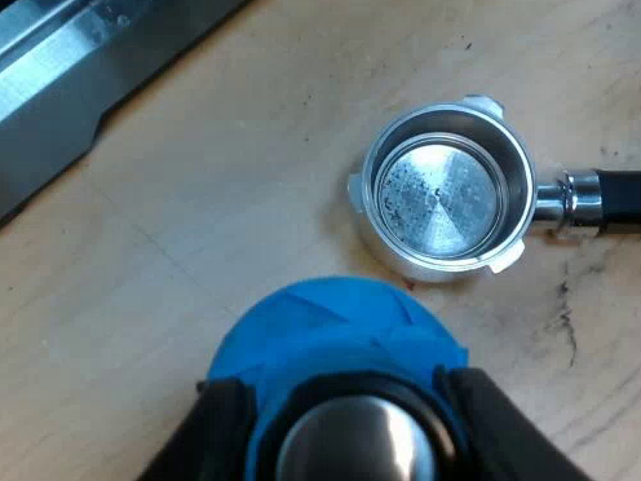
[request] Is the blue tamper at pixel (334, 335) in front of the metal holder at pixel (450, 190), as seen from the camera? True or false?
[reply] True
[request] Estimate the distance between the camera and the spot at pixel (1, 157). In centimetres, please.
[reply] 24.6
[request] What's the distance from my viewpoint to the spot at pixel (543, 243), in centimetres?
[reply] 30.4
